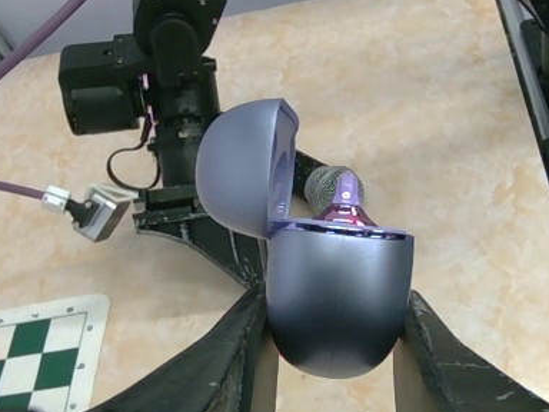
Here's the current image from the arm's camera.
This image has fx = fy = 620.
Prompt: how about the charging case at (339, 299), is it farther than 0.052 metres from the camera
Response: Yes

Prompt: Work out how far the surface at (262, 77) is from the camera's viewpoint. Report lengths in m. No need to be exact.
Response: 0.75 metres

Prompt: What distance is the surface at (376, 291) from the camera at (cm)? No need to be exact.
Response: 11 centimetres

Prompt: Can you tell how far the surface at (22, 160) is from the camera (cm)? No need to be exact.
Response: 79 centimetres

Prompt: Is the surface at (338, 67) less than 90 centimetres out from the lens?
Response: Yes

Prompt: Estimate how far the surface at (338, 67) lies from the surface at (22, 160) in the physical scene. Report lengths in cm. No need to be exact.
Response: 40 centimetres

